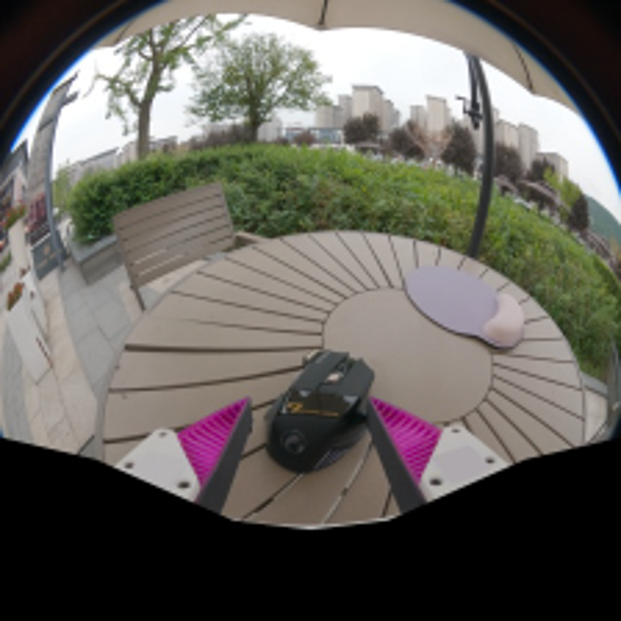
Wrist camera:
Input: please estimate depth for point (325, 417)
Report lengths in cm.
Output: 16.6 cm.
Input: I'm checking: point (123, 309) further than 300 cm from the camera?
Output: No.
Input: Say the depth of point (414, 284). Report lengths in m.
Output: 0.404 m.
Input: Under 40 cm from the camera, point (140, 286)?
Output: No.
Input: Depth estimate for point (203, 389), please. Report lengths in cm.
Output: 22.7 cm.
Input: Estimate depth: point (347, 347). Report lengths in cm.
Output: 28.6 cm.
